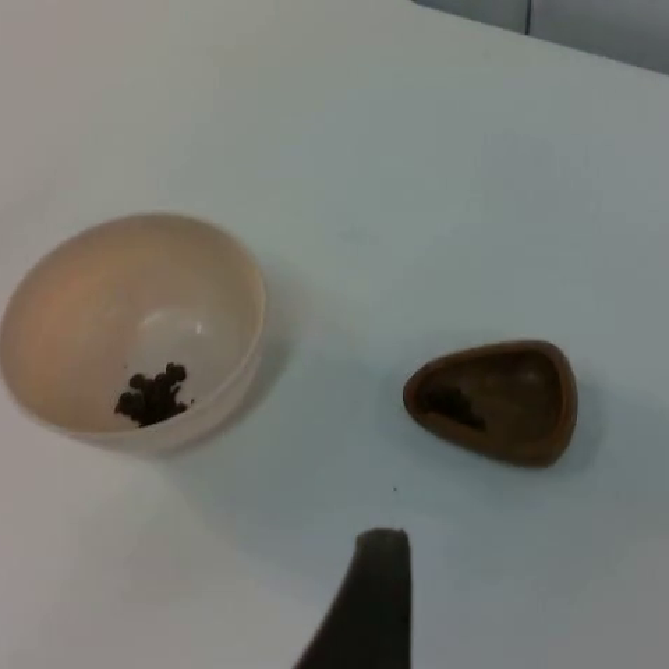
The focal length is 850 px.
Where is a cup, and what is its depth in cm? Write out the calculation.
Location: (495, 402)
Edge pixels: (404, 404), (576, 404)
Size in pixels = 576 - 404 = 172 px
Real size ≈ 9.3 cm
Distance from the camera = focal length * real size / size in pixels = 850 * 9.3 / 172 = 46.0 cm
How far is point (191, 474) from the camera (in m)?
0.48
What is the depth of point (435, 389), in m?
0.48
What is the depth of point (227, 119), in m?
0.64
